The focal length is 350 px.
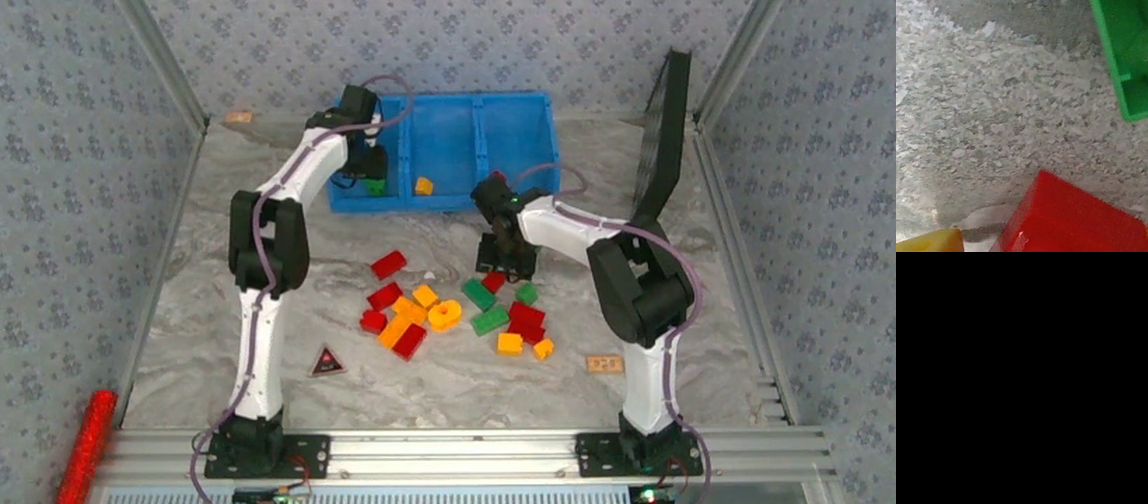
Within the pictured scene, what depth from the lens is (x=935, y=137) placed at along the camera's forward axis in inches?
3.60

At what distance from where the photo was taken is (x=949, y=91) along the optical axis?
0.086 m

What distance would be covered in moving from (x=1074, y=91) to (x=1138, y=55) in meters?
0.017

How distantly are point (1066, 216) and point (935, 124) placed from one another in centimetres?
4.0

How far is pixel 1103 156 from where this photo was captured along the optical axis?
0.085m

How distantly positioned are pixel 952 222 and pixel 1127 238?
49 millimetres

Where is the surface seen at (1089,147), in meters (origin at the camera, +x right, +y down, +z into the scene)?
(0.017, 0.005, 0.085)

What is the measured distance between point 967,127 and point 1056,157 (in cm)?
2.4

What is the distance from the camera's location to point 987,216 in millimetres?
98

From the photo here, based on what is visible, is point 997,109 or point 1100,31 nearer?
point 1100,31

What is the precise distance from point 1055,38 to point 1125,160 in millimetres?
35

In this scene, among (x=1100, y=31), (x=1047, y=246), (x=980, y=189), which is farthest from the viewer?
(x=980, y=189)

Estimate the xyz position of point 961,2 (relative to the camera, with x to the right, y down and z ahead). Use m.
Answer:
(-0.014, -0.028, 0.078)

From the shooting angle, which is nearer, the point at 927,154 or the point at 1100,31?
the point at 1100,31

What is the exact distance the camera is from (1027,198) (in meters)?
0.086

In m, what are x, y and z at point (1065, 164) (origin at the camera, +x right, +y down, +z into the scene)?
(0.011, 0.010, 0.088)

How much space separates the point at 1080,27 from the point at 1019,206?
48 millimetres

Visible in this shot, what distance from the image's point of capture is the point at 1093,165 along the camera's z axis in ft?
0.284

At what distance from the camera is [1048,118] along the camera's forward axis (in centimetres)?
8.4

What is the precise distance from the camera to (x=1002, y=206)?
96mm

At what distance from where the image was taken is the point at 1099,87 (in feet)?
0.260

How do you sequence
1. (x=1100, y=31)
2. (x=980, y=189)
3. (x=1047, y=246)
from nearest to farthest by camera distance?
1. (x=1100, y=31)
2. (x=1047, y=246)
3. (x=980, y=189)

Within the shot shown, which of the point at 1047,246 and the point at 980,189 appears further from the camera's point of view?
the point at 980,189
